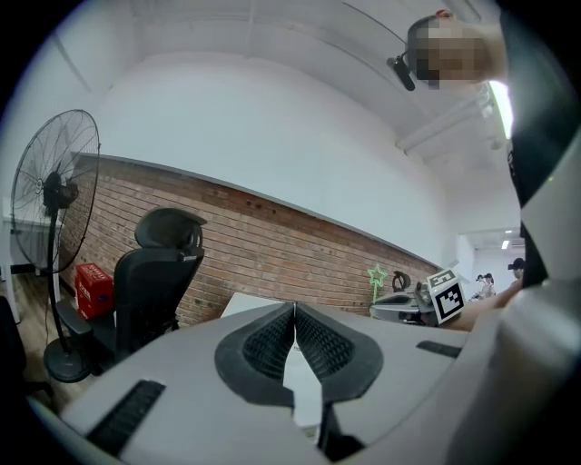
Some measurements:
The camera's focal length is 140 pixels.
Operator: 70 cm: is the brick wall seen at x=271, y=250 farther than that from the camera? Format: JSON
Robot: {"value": true}
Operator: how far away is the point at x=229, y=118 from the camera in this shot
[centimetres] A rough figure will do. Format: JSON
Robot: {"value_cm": 80}
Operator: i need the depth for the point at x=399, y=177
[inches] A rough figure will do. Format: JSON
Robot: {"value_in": 52}
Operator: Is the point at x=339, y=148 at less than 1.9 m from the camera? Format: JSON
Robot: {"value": true}
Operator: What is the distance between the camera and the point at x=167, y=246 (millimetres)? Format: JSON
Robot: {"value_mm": 378}
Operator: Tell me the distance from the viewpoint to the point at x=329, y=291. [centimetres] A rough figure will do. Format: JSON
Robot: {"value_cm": 108}
